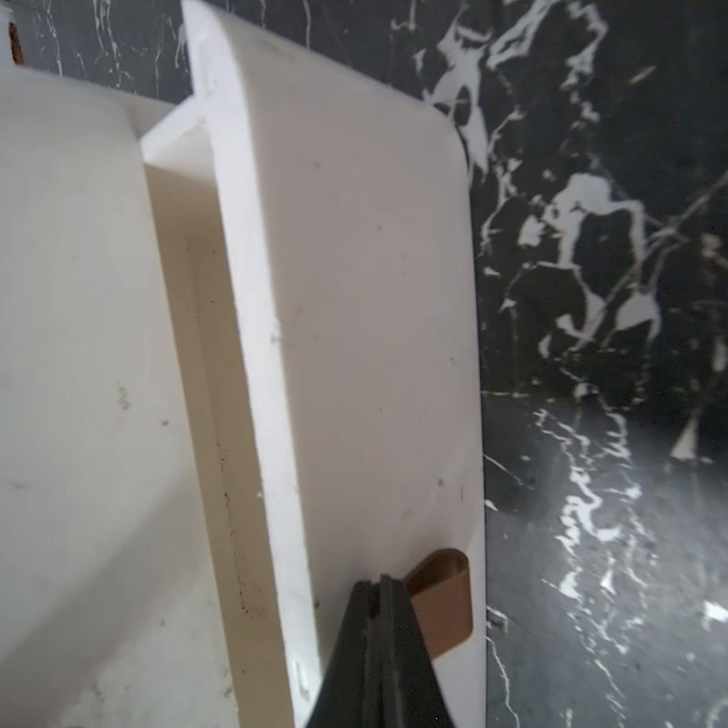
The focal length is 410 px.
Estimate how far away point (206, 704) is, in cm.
11.7
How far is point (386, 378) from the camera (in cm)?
10.1
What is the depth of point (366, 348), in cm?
9.5
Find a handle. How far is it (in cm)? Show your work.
Position in the image: (443, 599)
Opposite edges: (429, 554), (461, 643)
Size in pixels = sqrt((461 - 429)^2 + (643 - 554)^2) = 95 px
Physical size ≈ 2.6 cm
Depth = focal length * physical size / size in pixels = 410 * 2.6 / 95 = 11.2 cm
